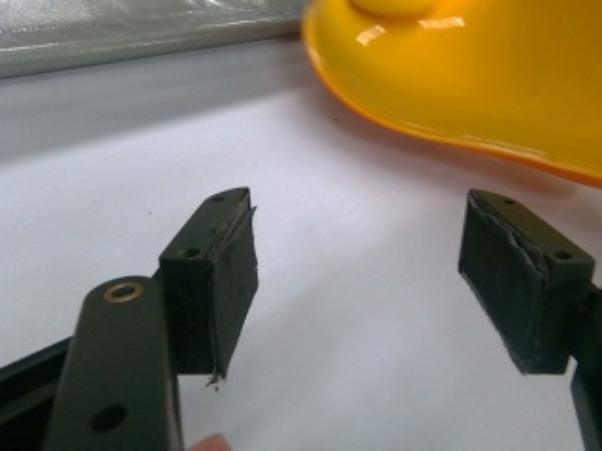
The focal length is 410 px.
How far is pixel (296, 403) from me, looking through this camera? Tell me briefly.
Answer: From where the picture was taken, pixel (296, 403) is about 5.5 inches away.
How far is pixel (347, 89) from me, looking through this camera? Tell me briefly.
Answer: From where the picture was taken, pixel (347, 89) is about 8.9 inches away.
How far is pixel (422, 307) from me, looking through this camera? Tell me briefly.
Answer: From where the picture was taken, pixel (422, 307) is about 7.0 inches away.
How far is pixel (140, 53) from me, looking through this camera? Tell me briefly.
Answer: From where the picture was taken, pixel (140, 53) is about 8.3 inches away.
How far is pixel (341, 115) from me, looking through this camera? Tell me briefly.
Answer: From where the picture was taken, pixel (341, 115) is about 9.3 inches away.
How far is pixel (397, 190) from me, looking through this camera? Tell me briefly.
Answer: From where the picture was taken, pixel (397, 190) is about 8.4 inches away.
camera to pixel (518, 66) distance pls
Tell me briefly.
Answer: From the viewpoint of this photo, pixel (518, 66) is 9.2 inches away.
